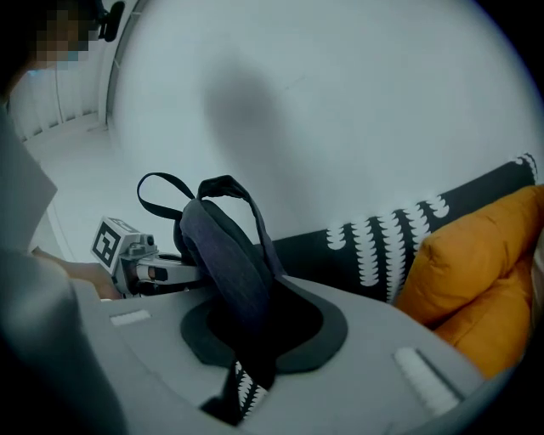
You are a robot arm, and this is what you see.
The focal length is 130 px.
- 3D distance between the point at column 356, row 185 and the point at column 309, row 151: 142 mm
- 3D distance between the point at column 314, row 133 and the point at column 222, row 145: 292 mm
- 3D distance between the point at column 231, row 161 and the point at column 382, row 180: 435 mm
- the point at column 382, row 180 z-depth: 247 mm
